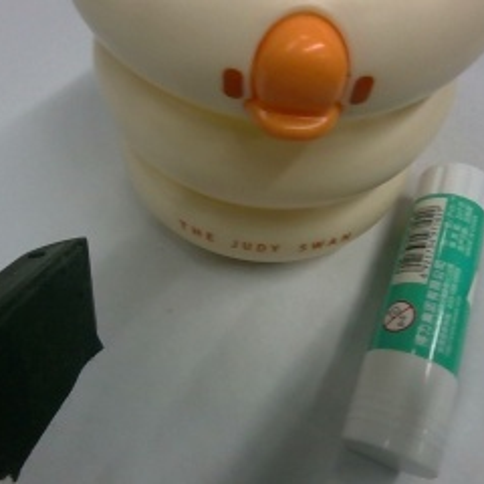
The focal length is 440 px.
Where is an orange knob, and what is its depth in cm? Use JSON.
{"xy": [301, 67], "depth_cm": 7.0}
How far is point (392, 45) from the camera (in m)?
0.073
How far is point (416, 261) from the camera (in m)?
0.132
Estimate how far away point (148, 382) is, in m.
0.132
